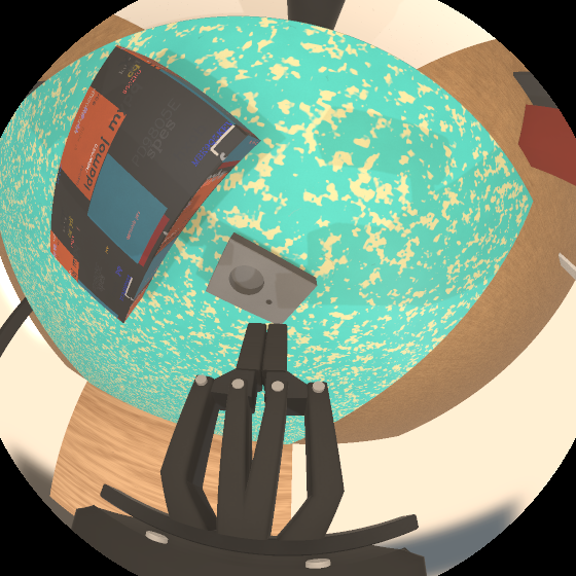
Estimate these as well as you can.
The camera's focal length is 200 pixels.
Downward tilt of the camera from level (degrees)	53 degrees
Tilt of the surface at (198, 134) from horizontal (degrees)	0 degrees
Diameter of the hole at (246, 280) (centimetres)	2.4 centimetres
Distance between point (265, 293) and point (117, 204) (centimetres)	10.8 centimetres
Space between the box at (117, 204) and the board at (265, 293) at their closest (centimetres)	2.7 centimetres
